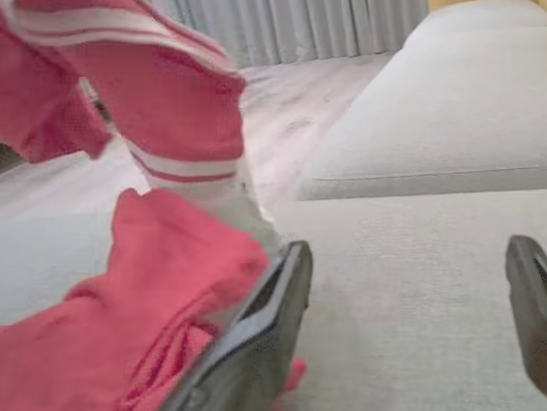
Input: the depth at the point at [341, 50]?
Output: Roughly 3729 mm from the viewpoint.
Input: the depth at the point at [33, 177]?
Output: Roughly 2251 mm from the viewpoint.
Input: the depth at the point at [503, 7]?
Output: Roughly 1923 mm from the viewpoint.
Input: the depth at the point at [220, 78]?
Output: Roughly 269 mm from the viewpoint.
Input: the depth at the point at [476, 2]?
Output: Roughly 2257 mm from the viewpoint.
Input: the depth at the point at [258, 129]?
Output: Roughly 2228 mm from the viewpoint.
